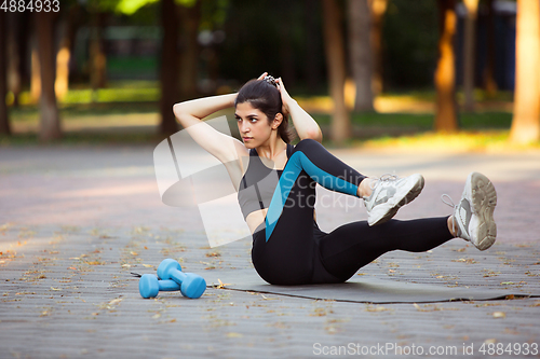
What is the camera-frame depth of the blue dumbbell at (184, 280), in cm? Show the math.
Edges: (159, 265), (203, 292)
True size across the line of sight ≈ 33.8 cm
Size in pixels = √((203 - 159)² + (292 - 265)²) = 52 px
Focal length ≈ 1380 px
Depth = focal length × true size / size in pixels = 1380 × 33.8 / 52 = 897.0 cm
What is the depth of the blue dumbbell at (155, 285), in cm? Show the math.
Edges: (138, 286), (179, 286)
True size across the line of sight ≈ 26.5 cm
Size in pixels = 179 - 138 = 41 px
Depth = focal length × true size / size in pixels = 1380 × 26.5 / 41 = 892.0 cm
